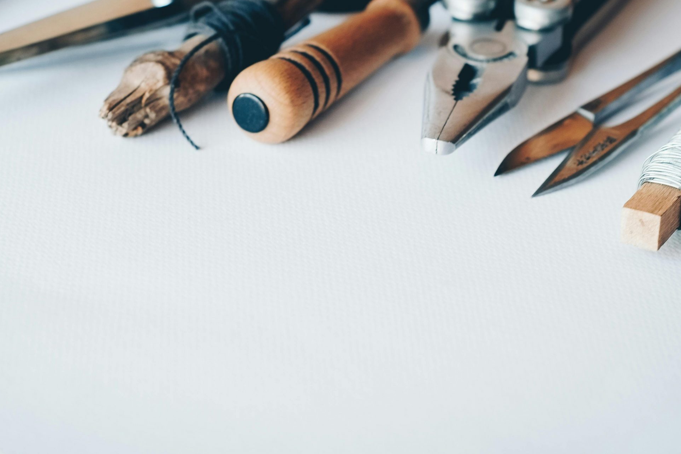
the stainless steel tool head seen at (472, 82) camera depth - 35 cm.
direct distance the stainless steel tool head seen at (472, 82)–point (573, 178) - 4 cm.
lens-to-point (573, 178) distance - 34 cm.
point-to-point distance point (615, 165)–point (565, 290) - 5 cm.
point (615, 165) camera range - 35 cm.
